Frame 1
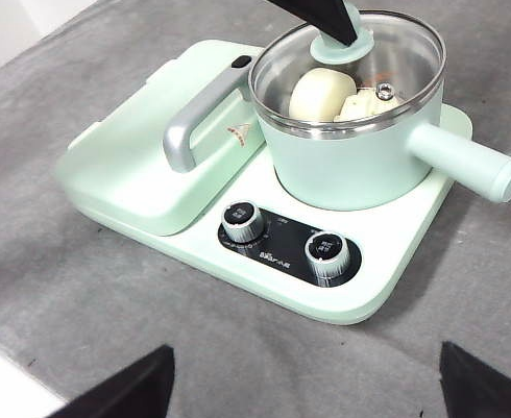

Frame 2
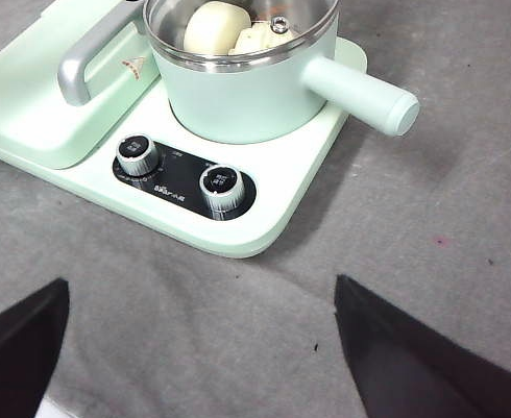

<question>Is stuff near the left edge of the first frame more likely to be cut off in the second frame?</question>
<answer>Yes.</answer>
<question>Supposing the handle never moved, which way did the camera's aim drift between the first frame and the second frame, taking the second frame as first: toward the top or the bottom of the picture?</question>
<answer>The top.</answer>
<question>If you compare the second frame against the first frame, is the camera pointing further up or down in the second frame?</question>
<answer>Down.</answer>
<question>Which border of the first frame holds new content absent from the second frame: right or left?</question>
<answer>Left.</answer>
